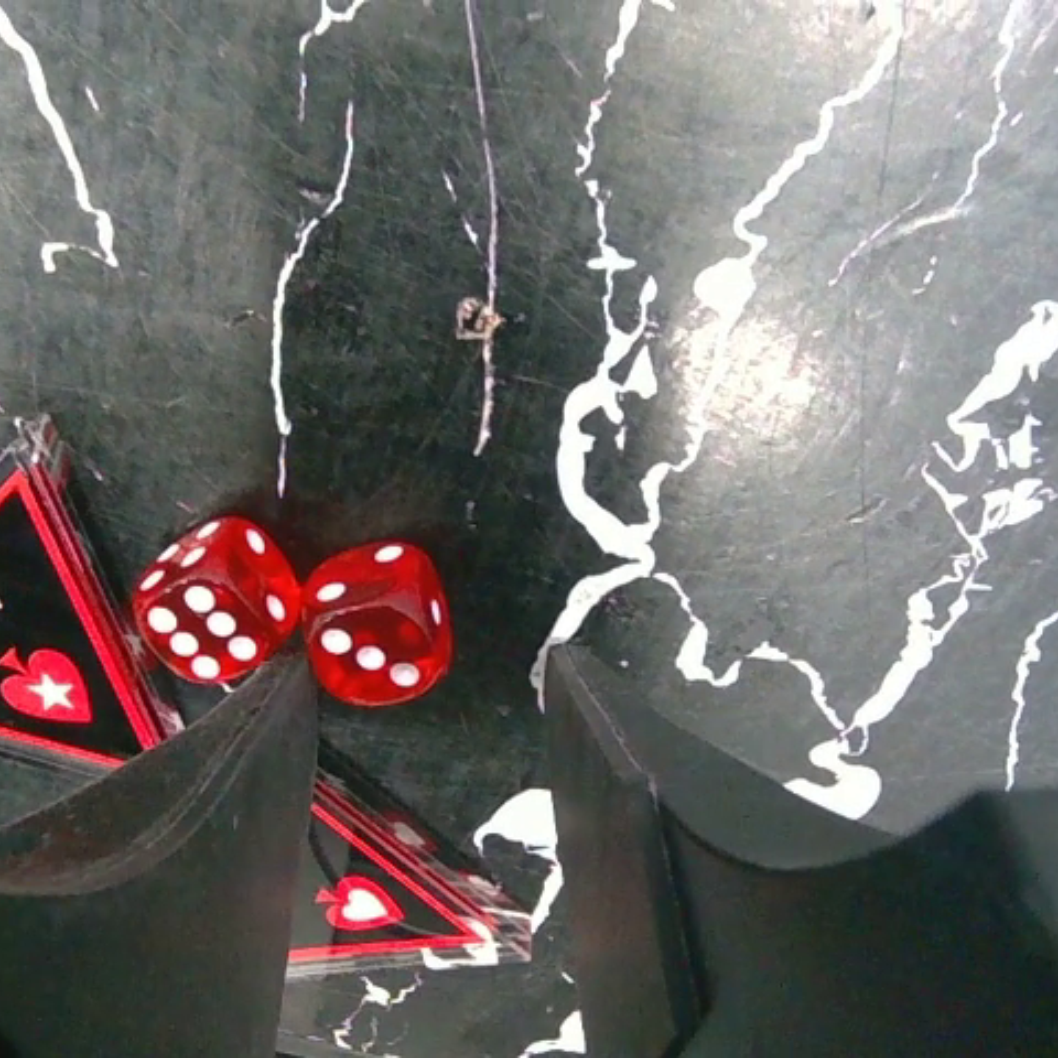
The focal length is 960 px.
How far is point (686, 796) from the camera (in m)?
0.084
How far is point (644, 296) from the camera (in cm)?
12.3
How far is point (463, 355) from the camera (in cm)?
12.9
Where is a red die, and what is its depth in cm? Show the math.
Location: (217, 594)
Opposite edges: (161, 659), (275, 545)
Apparent span = sqrt((275 - 161)**2 + (659 - 545)**2) = 161 px
Physical span ~ 2.3 cm
Distance from the camera = focal length * physical span / apparent span = 960 * 2.3 / 161 = 13.7 cm
